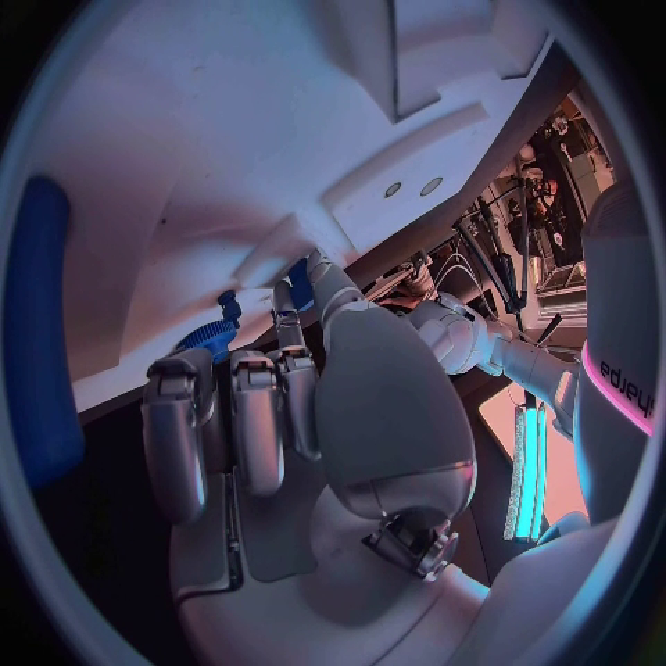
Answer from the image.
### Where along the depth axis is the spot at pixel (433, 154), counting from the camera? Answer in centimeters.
8.2 cm.

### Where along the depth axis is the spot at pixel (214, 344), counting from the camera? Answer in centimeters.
14.7 cm.

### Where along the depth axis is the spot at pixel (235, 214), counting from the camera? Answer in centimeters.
6.7 cm.

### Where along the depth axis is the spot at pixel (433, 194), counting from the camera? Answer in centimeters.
14.1 cm.

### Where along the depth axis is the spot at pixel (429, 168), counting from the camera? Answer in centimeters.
9.5 cm.

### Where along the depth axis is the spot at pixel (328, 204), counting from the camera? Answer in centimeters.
9.4 cm.

